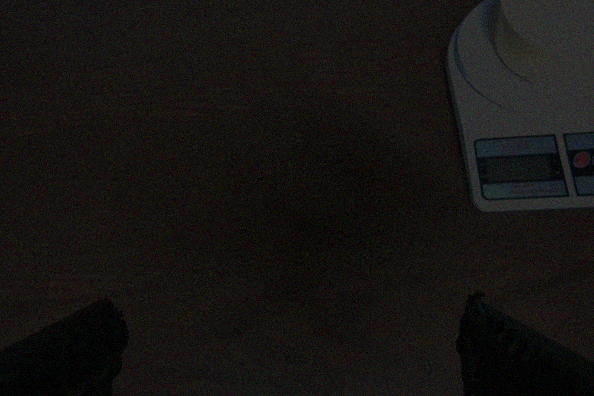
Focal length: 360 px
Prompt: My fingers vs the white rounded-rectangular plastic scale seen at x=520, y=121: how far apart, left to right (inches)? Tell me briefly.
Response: 7.8 in to the right or so.

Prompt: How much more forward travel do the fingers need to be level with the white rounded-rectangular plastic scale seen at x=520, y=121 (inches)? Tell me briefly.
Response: About 9.4 in along the axis.

